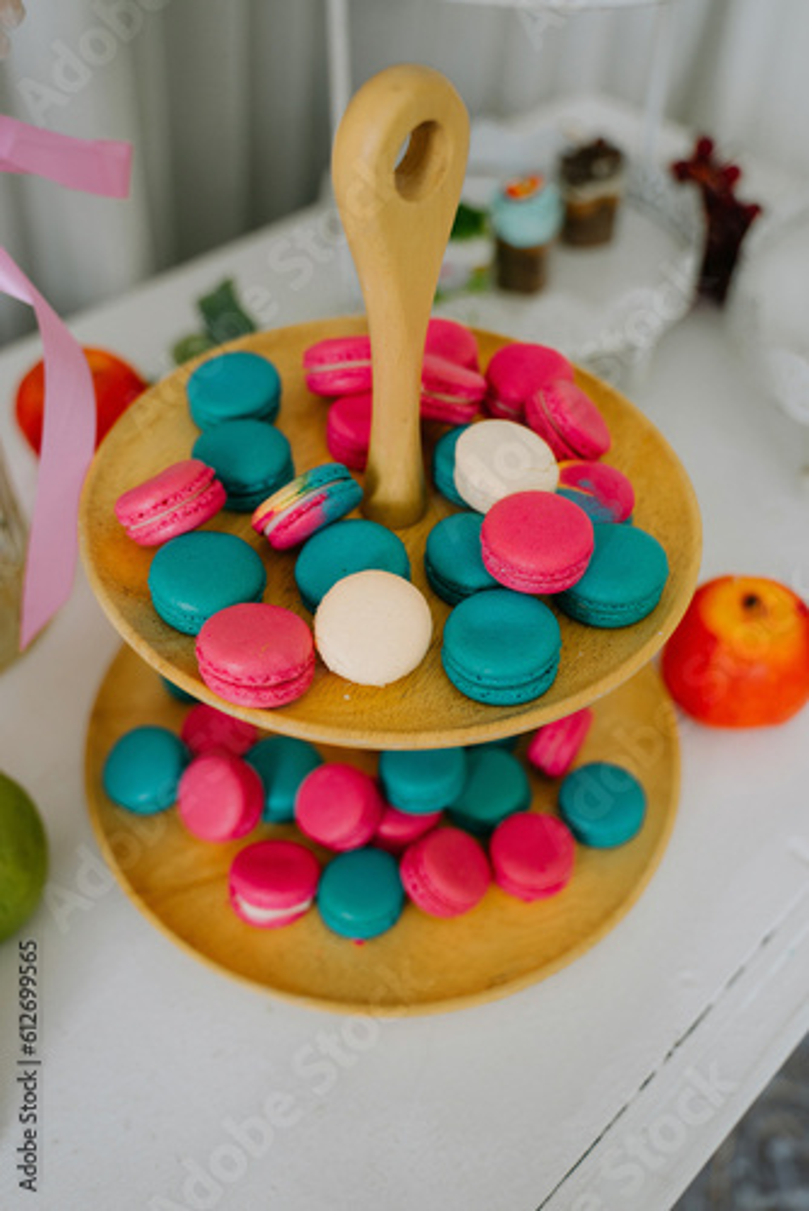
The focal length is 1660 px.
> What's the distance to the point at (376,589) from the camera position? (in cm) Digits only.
60.4
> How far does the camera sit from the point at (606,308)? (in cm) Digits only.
97.3
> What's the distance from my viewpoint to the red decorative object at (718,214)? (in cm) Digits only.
101.6
